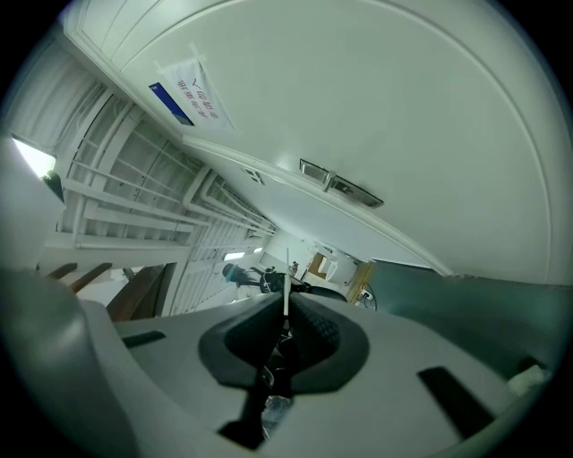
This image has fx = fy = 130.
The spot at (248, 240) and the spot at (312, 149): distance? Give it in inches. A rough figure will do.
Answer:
approximately 147 in
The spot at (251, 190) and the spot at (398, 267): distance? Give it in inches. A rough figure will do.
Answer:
approximately 67 in
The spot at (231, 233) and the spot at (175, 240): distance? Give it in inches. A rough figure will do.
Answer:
approximately 55 in
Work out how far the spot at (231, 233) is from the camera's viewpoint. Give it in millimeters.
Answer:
approximately 2945 mm
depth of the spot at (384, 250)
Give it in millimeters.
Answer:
approximately 995 mm
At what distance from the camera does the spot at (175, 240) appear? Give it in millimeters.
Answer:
approximately 1590 mm
